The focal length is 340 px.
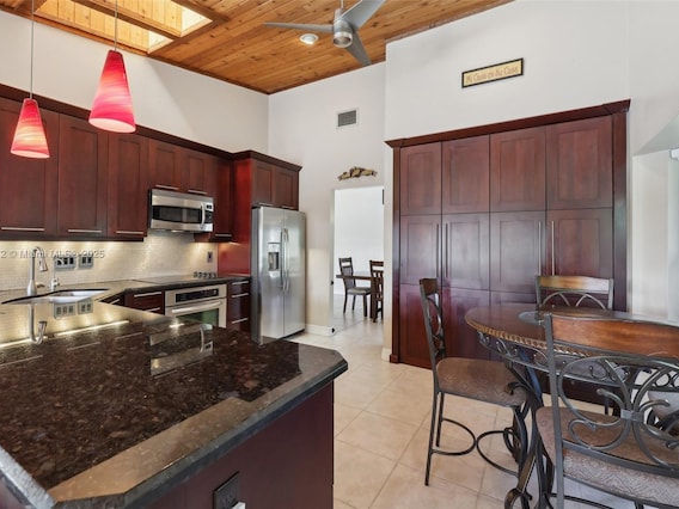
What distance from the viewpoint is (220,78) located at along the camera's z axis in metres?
4.82

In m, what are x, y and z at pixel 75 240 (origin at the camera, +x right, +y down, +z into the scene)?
(-2.44, -0.13, 3.12)

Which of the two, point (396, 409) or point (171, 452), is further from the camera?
point (396, 409)

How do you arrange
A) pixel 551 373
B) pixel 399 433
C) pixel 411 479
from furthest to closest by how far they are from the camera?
pixel 399 433 → pixel 411 479 → pixel 551 373

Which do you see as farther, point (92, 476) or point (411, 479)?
point (411, 479)

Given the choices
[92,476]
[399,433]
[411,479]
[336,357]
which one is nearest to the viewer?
[92,476]

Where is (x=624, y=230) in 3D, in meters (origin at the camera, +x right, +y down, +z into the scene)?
(2.30, -0.20, 2.80)

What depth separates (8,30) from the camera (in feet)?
9.75

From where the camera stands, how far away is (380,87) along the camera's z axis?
15.0 ft

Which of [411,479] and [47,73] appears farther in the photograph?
[47,73]

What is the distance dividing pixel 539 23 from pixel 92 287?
478cm

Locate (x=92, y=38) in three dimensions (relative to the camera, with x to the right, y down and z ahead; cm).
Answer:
(-258, -225, 352)

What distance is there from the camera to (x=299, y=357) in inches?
42.0

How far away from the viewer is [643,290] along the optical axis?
2.80m

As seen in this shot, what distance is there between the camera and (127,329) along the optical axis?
147cm

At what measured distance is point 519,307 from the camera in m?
2.35

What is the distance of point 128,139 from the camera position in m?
3.39

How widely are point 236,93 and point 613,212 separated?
4835 millimetres

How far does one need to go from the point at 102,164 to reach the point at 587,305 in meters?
4.57

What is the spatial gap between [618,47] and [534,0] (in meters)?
0.86

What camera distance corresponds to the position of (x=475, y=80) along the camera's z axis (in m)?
3.47

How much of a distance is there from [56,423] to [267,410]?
1.34ft

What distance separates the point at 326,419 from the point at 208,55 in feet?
15.1
